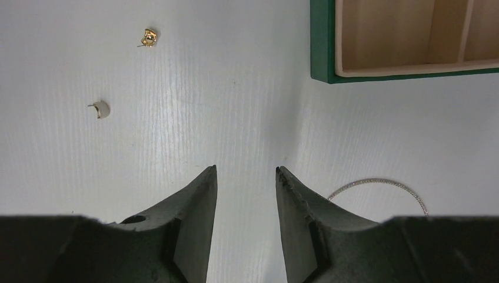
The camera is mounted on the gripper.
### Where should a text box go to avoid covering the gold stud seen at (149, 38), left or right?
Right

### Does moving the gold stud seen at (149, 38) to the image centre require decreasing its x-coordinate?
No

